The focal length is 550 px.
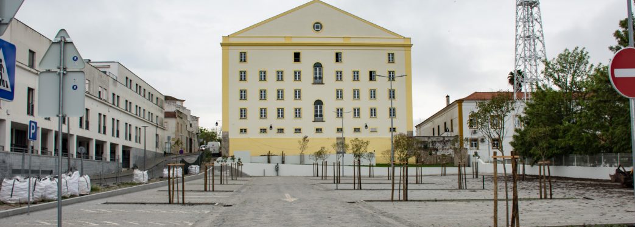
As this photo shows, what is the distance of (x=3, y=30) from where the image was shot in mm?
5694

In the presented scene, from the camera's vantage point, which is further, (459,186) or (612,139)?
(612,139)

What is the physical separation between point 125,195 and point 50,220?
1004 centimetres

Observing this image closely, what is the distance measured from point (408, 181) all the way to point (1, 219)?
29442mm

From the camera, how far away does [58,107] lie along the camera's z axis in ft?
23.0

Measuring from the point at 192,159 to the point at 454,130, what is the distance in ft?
123

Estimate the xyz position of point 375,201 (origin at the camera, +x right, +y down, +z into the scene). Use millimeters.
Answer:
(1971, 2973, 18385)

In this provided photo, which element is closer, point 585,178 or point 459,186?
point 459,186

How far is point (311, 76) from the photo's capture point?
258 feet

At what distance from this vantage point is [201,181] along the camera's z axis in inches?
1587

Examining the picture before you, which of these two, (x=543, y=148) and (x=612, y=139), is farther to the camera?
(x=543, y=148)

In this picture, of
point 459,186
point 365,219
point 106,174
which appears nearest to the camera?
point 365,219

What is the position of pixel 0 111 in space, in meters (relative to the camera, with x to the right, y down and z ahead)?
(-20.82, -0.16, 36.06)

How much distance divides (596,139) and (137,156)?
187 ft

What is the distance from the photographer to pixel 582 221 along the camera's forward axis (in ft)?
39.9

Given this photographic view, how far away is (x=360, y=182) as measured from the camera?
27.3 m

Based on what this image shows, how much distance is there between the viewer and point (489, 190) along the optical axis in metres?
25.9

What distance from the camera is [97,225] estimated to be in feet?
38.8

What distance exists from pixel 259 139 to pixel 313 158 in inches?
359

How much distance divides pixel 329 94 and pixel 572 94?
3783cm

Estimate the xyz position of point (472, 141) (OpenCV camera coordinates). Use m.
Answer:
(21.09, 3.81, 74.30)

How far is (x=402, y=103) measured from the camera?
256 ft

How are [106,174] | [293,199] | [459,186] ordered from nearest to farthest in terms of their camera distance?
[293,199] → [459,186] → [106,174]
